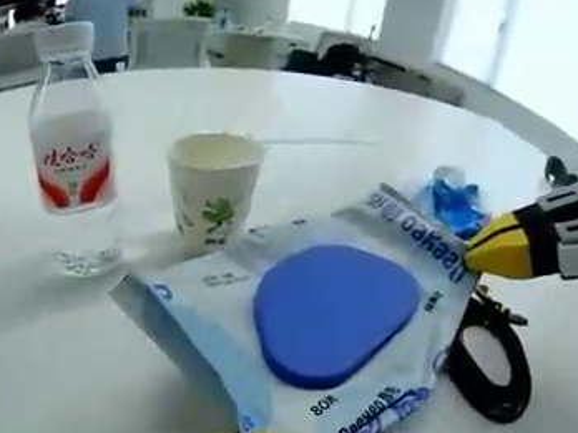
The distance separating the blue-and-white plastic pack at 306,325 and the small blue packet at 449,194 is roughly 33 centimetres.
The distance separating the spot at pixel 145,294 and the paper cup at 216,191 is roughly 11 centimetres.
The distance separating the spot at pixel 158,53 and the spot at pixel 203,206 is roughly 205 centimetres.
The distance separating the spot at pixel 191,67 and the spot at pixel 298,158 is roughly 186 centimetres.
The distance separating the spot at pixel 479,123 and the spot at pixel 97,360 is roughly 162 centimetres.
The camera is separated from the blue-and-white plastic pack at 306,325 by 16 centimetres.
